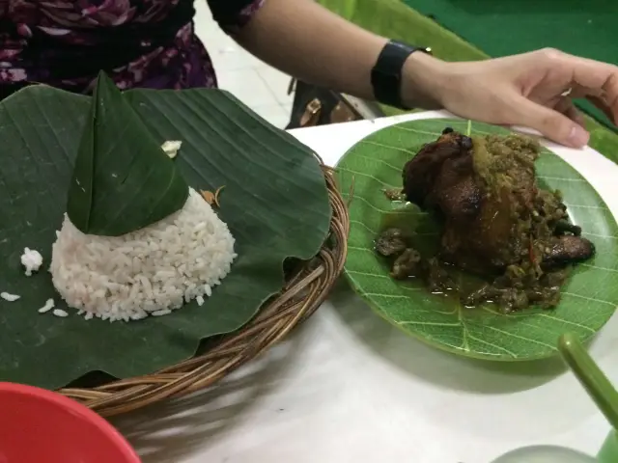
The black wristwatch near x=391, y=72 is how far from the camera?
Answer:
I'd estimate 90 cm.
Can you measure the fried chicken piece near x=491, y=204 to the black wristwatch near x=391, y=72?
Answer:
That's roughly 26 cm.
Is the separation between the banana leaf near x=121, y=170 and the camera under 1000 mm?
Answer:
Yes.
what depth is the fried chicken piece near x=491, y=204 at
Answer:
The fried chicken piece near x=491, y=204 sits about 68 cm away.
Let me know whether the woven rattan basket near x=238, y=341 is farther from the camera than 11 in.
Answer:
Yes.
